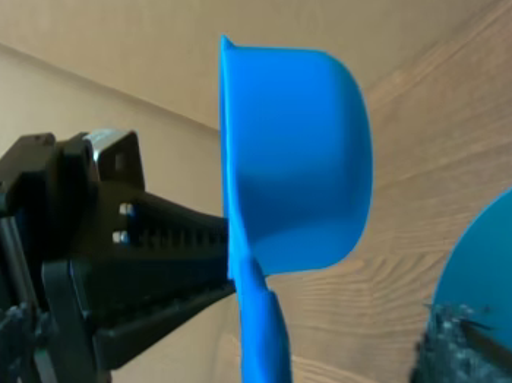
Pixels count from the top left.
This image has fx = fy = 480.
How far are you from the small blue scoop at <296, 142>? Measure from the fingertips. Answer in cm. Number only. 6.3
